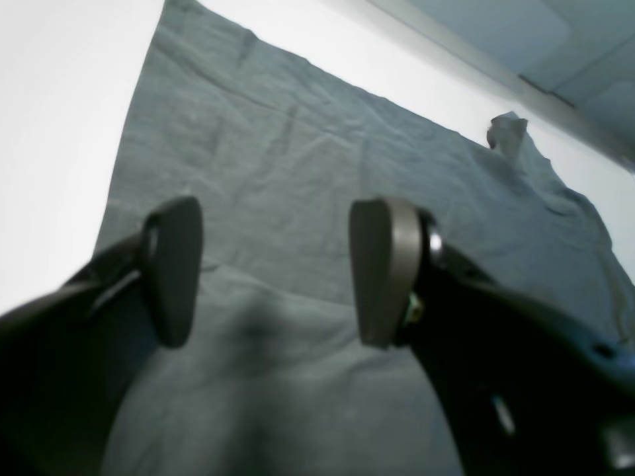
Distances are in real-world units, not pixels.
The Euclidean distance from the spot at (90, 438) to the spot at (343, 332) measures 18.6 cm.
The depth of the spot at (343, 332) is 23.9 cm.
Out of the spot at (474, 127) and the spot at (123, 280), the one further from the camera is the spot at (474, 127).
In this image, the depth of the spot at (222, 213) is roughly 22.3 cm.
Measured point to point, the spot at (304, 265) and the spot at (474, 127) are 34.4 cm apart.
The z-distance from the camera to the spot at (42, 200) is 17.6 cm.
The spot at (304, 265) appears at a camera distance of 24.1 cm.
